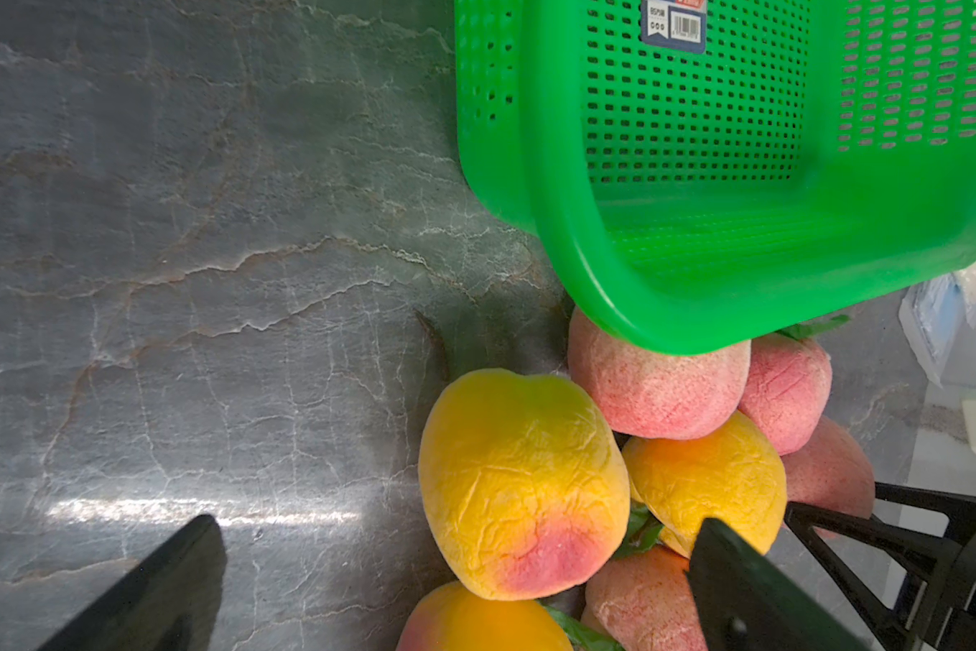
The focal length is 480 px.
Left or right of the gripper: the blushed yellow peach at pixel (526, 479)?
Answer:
right
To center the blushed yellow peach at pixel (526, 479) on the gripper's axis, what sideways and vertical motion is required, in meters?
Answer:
right: 0.03, then down: 0.04
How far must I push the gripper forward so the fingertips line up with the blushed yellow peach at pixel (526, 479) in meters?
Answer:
0.05
